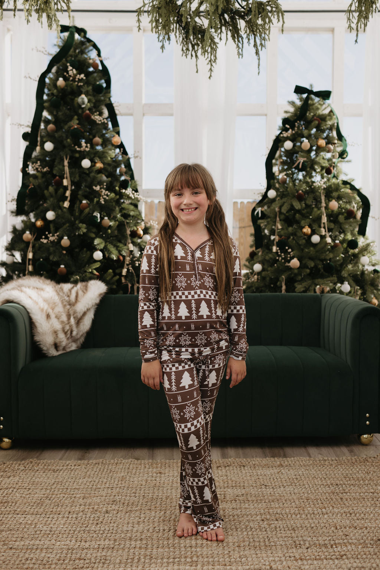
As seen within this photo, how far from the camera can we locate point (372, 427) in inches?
99.2

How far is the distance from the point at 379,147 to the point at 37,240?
3464 millimetres

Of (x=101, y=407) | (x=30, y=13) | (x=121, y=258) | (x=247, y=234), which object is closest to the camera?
(x=30, y=13)

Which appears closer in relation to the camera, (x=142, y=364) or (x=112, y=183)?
(x=142, y=364)

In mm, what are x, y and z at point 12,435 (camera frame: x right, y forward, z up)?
(-942, 2500, -799)

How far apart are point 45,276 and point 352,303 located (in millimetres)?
2181

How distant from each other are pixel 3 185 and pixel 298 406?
3.64 metres

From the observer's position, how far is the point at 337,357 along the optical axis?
8.73 feet

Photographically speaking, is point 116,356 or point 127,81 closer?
point 116,356

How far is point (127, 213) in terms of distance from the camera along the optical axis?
3.74 meters

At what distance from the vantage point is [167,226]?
1.70 meters

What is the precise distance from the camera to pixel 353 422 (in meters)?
2.53

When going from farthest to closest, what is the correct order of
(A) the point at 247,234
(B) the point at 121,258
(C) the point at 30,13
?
(A) the point at 247,234 > (B) the point at 121,258 > (C) the point at 30,13

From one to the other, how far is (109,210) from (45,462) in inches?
75.6

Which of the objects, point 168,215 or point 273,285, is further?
point 273,285

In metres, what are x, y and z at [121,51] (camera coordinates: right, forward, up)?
(-0.73, 5.03, 2.49)

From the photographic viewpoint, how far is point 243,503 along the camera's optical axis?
1.95 metres

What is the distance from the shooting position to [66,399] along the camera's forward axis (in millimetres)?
2500

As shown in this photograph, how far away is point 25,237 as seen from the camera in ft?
11.5

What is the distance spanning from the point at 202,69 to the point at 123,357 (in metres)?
3.26

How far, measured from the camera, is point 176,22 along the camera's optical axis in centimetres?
194

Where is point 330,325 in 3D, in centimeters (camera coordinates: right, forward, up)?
(86, 289, -25)

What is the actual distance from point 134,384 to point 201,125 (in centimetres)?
309
